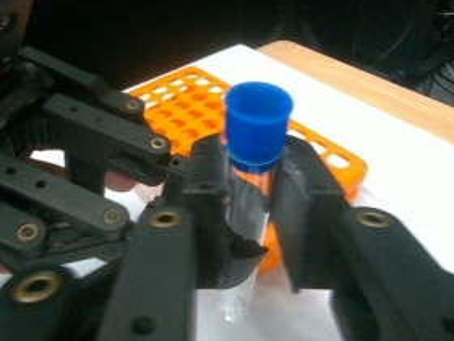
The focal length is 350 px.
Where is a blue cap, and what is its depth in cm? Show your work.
Location: (258, 101)
Edges: (259, 82), (259, 171)
Size in the image = 171 - 82 = 89 px
True size ≈ 2.0 cm
Distance from the camera = focal length * true size / size in the image = 350 * 2.0 / 89 = 7.9 cm
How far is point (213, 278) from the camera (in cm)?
8.8
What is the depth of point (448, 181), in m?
0.319
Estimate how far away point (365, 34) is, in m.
1.419
